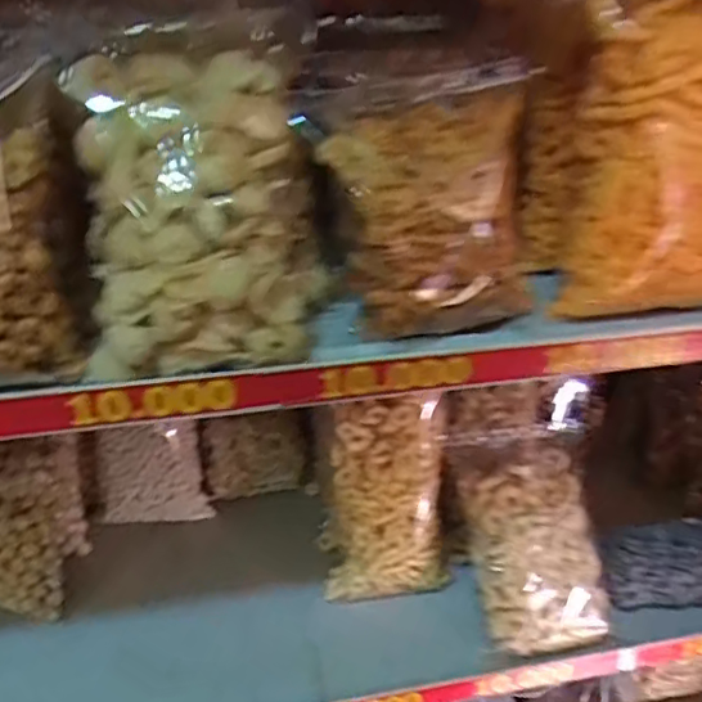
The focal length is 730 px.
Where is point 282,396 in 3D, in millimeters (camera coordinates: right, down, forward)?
(-40, 27, 426)

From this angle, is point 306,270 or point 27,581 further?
point 27,581

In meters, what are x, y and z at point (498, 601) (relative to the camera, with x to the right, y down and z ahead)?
(0.132, 0.225, 0.659)

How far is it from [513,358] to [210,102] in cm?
22.6

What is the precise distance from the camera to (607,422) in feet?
2.778

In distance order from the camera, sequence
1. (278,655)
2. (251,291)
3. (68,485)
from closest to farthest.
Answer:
(251,291)
(278,655)
(68,485)

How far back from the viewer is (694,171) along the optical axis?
1.397 feet

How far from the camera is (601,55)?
41.1cm

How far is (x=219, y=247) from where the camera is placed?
0.397 meters

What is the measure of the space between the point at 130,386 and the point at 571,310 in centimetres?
27.7

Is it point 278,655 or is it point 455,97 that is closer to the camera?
point 455,97

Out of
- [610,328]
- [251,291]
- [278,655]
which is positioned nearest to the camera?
[251,291]

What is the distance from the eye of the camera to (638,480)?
0.850m

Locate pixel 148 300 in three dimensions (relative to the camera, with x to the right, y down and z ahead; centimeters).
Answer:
(-10.8, -2.7, 39.1)

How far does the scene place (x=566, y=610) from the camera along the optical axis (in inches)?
25.99

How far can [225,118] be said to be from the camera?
1.274 ft

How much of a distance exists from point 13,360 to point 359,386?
0.194m

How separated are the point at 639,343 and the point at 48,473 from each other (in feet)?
1.747

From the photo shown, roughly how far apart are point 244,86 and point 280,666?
50.8cm

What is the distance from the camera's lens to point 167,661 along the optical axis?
653 mm

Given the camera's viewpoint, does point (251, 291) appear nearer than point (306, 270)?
Yes

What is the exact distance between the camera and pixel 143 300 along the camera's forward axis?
39.2 cm

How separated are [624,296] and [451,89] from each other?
0.169 m
